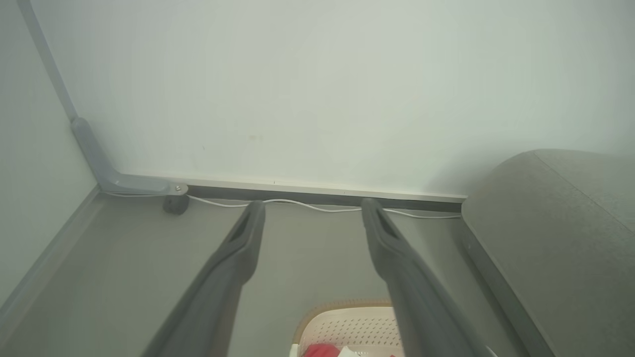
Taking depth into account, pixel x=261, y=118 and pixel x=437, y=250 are 612 millimeters apart.
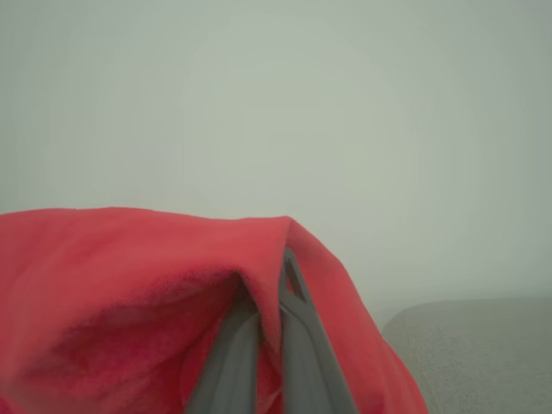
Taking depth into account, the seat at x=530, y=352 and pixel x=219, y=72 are 613 millimeters apart.
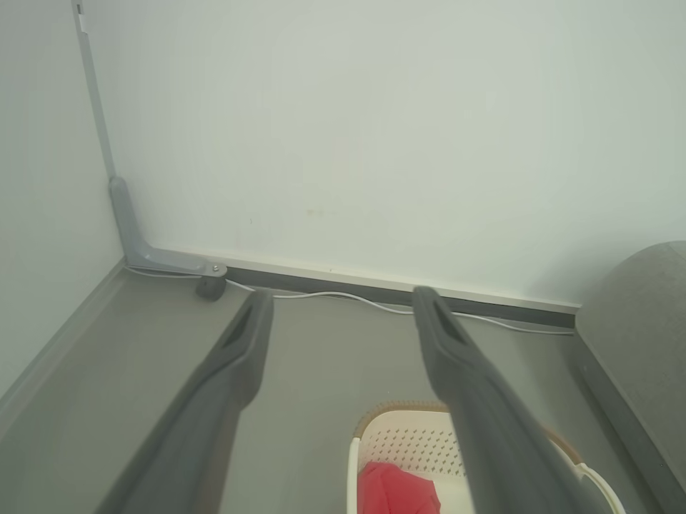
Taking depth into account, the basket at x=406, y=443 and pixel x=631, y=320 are 444 millimeters apart.
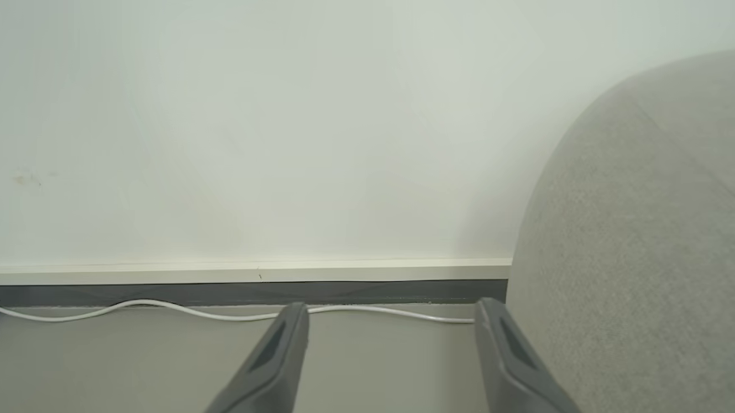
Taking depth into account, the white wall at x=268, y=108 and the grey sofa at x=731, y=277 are 414 millimeters apart.
